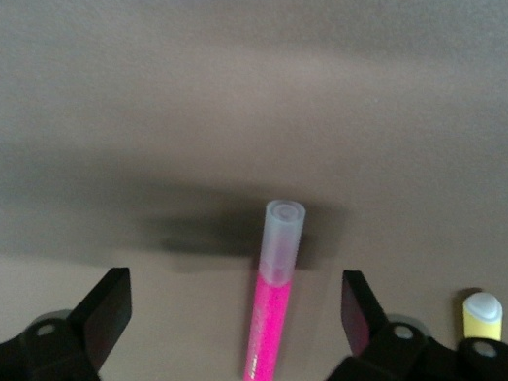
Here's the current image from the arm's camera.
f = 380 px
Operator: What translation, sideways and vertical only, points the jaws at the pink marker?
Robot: 16 millimetres right / 9 millimetres down.
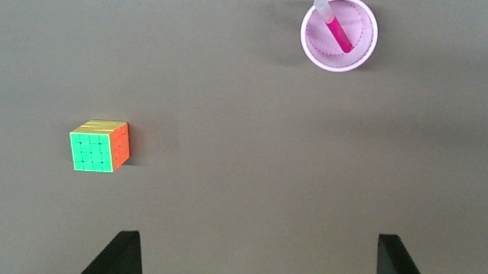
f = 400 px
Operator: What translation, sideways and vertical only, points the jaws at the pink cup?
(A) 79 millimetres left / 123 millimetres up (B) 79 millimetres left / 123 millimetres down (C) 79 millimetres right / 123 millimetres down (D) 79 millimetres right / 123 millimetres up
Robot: (D) 79 millimetres right / 123 millimetres up
